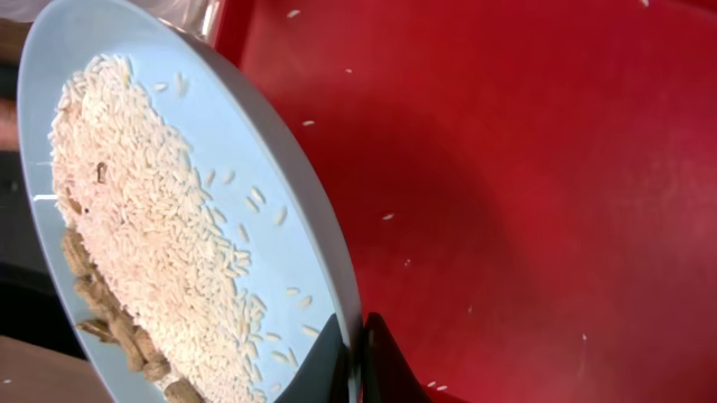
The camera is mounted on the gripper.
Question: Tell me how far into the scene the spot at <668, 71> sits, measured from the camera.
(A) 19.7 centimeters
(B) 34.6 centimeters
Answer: (A)

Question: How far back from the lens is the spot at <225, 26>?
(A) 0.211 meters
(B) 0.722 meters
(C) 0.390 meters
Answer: (A)

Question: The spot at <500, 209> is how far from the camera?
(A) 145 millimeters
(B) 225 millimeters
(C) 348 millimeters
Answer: (B)

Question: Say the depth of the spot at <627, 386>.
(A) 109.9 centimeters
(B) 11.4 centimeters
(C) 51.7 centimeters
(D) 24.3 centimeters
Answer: (D)

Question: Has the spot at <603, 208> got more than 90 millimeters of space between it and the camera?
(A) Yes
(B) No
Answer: (A)

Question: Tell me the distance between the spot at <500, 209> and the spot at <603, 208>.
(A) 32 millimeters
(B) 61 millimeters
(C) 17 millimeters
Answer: (B)

